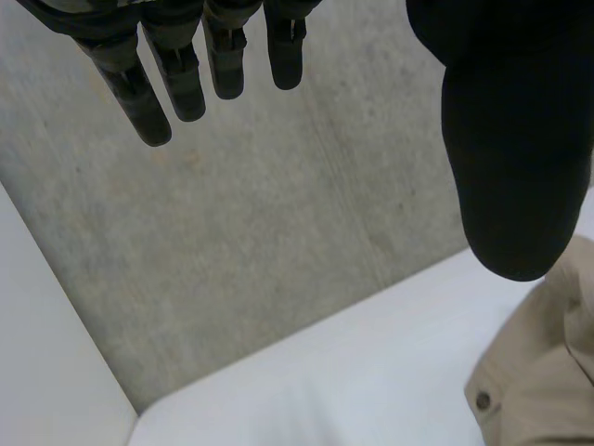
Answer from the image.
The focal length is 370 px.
### Distance from camera to pixel (449, 245): does it exceed 63cm?
Yes

### What's the z-distance of pixel (83, 264) from the camera? Tell me briefly.
Depth: 67.5cm.

### Report the depth value at pixel (283, 268). Tell me briefly.
I'd estimate 74.0cm.

### How far is it from pixel (83, 264) over to pixel (411, 192)? Tell me briefly.
66.0cm or so.

### I need to know if pixel (312, 268) is closer than 40cm to the camera.
No

### how far apart pixel (319, 70) and pixel (449, 245)
Tell me briefly.
The distance is about 46.1cm.

